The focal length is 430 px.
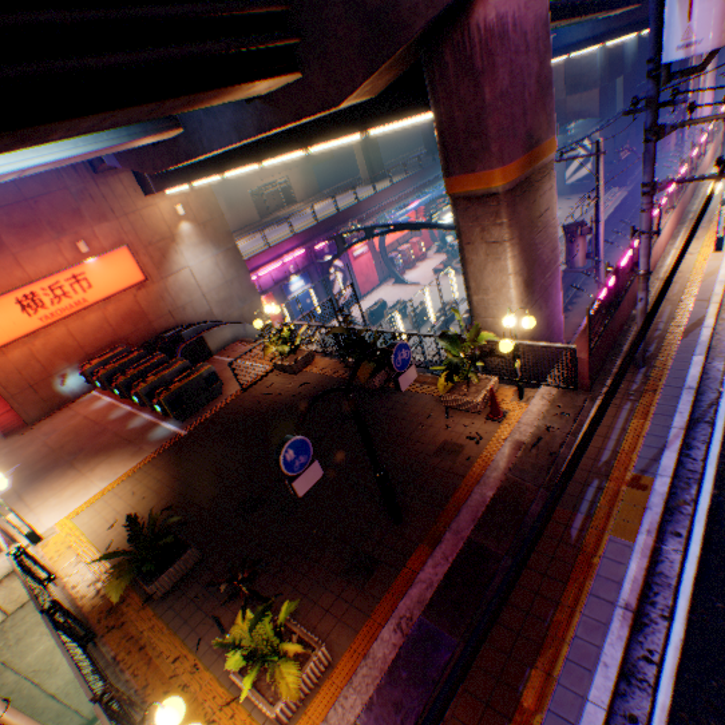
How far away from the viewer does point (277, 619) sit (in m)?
6.59

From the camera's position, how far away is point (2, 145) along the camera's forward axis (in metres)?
7.22

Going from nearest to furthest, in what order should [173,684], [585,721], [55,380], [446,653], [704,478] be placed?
[585,721] → [446,653] → [173,684] → [704,478] → [55,380]

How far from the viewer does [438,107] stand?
8.94 m

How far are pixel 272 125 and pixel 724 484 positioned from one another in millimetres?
12512

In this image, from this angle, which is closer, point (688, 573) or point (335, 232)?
point (688, 573)

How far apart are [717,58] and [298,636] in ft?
178

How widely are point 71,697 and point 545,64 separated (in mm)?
20514

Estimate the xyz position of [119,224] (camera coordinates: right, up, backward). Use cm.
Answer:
(-1046, 592, -1956)

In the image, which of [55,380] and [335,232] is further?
[335,232]

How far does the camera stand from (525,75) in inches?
349

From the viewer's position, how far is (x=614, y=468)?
778 centimetres

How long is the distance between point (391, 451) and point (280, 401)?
16.1 ft

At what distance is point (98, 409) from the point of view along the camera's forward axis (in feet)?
56.5

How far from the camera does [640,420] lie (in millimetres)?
8593

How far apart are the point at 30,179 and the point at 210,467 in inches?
551

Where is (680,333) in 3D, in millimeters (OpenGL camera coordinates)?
(8204, 717, -10654)

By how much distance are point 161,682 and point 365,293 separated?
32.9 metres

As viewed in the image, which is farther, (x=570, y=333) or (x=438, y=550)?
(x=570, y=333)

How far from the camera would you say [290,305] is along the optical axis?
31831mm

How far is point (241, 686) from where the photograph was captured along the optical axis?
249 inches

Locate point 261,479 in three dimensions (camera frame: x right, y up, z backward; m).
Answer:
(-2.44, -2.89, -10.45)

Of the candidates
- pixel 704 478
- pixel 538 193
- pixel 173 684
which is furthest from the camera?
pixel 538 193
